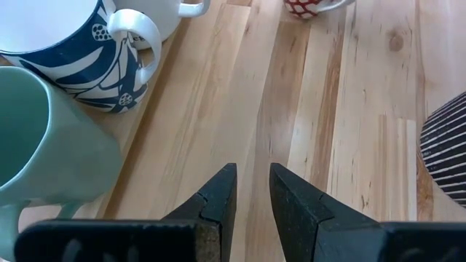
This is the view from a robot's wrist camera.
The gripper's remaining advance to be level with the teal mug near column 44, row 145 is 2.3cm.
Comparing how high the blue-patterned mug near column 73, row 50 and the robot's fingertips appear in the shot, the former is higher.
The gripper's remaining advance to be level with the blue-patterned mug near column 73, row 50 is 6.3cm.
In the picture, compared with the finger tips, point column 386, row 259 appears lower.
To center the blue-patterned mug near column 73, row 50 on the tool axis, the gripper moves 11.5cm to the left and 5.4cm up.
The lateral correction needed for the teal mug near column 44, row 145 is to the left.
